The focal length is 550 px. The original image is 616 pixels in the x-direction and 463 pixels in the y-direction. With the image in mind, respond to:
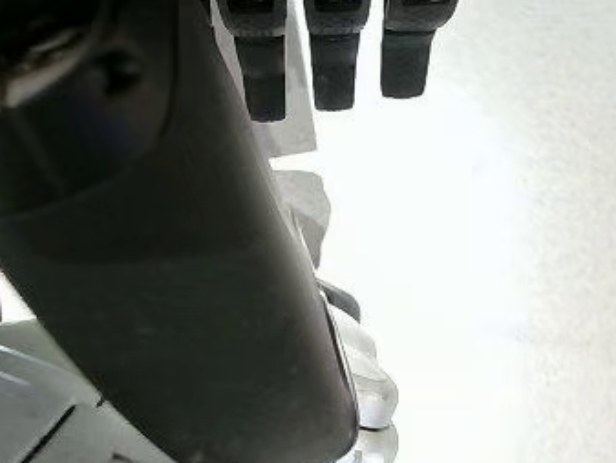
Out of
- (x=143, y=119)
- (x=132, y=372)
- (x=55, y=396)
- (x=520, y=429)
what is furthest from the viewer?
(x=520, y=429)

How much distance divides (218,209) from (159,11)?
0.022m

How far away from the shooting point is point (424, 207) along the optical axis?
0.641 metres

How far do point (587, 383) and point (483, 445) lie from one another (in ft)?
0.419

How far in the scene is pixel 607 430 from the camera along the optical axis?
0.595 metres

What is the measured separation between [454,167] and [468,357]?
213 mm

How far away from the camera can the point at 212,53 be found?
0.198ft

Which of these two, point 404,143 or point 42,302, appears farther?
point 404,143

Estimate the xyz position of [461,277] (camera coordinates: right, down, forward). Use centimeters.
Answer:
(17.2, 5.0, 62.8)

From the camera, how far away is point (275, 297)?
0.248ft

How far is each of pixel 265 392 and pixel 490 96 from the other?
62.2 cm

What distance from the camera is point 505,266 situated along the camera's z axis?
0.622 meters

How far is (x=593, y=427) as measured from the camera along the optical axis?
1.960 feet

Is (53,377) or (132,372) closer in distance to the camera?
(132,372)

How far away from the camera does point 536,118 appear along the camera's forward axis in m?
0.631

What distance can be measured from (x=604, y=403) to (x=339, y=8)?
59.7cm

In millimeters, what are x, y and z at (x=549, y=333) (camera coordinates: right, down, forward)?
(260, 109, 610)

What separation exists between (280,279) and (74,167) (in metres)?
0.032

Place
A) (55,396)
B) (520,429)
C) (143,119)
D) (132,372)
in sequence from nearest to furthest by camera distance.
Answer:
(143,119) → (132,372) → (55,396) → (520,429)

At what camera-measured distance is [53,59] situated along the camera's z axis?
5.0 centimetres

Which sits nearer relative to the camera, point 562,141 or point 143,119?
point 143,119

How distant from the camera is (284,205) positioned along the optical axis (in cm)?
7.7

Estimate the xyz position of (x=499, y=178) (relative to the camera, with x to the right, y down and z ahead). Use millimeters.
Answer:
(216, -61, 631)
